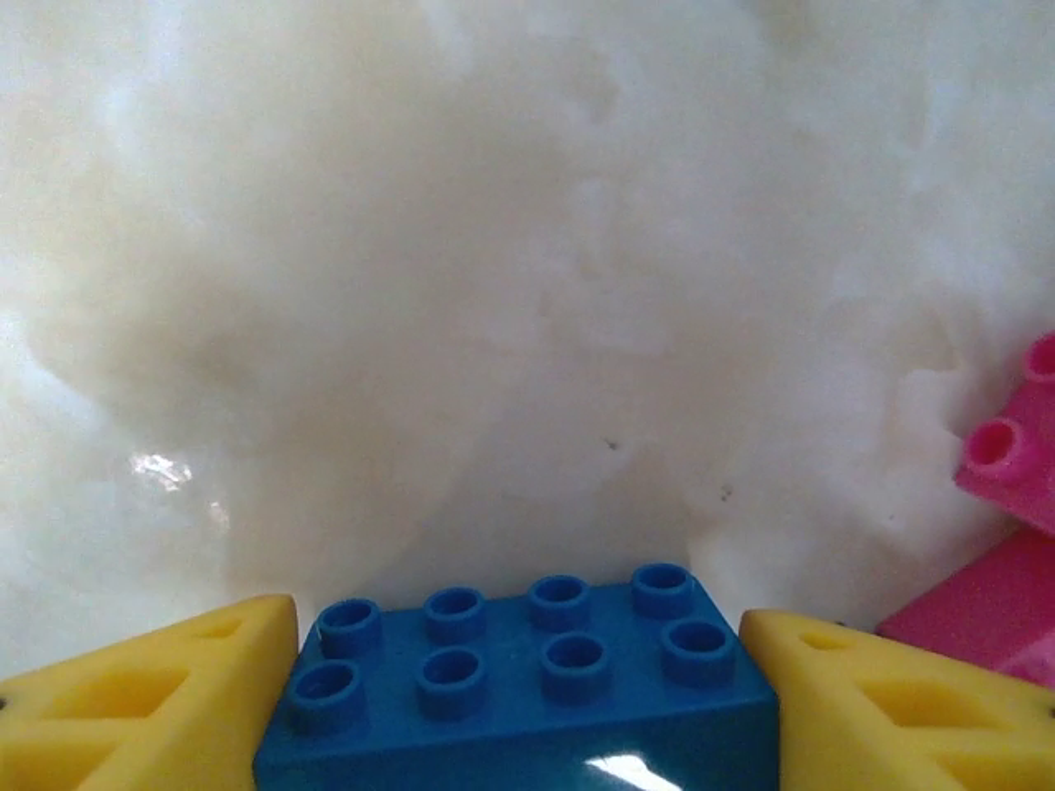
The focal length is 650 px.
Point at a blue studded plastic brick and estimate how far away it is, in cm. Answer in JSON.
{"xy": [569, 684], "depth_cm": 7.9}
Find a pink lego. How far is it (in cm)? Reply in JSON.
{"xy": [986, 617], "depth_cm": 10.3}
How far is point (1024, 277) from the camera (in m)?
0.103
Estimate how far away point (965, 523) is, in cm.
11.2
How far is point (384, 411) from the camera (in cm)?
10.0
